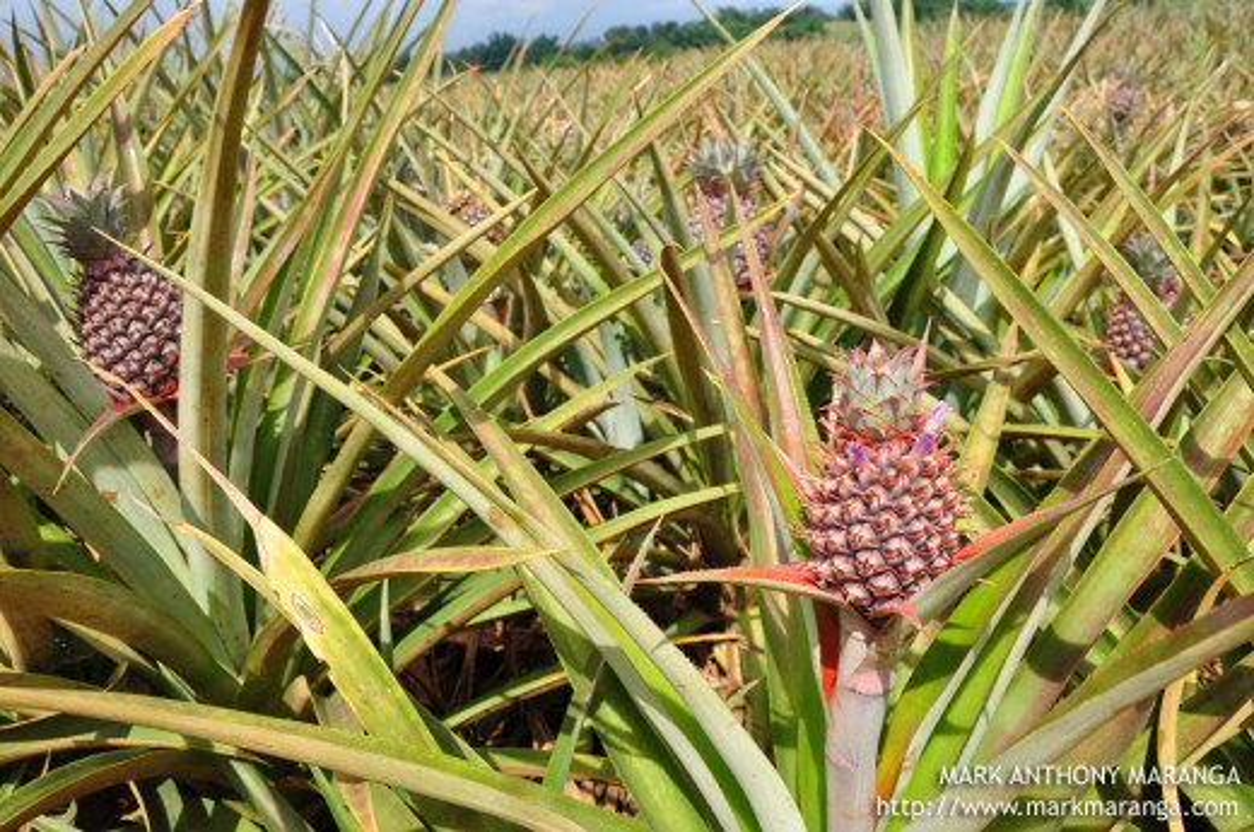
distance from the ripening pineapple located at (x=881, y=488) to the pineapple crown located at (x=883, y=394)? I'd say 4.8 centimetres.
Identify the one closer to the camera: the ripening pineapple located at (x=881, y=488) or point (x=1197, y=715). That would be the ripening pineapple located at (x=881, y=488).
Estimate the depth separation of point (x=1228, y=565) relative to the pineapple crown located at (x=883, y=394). Roughly 11.3 centimetres.
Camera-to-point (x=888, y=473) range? 73.1 centimetres, roughly.
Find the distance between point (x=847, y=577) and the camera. The camera is 73.7 centimetres from point (x=847, y=577).
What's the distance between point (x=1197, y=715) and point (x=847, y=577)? Around 30.5 centimetres.
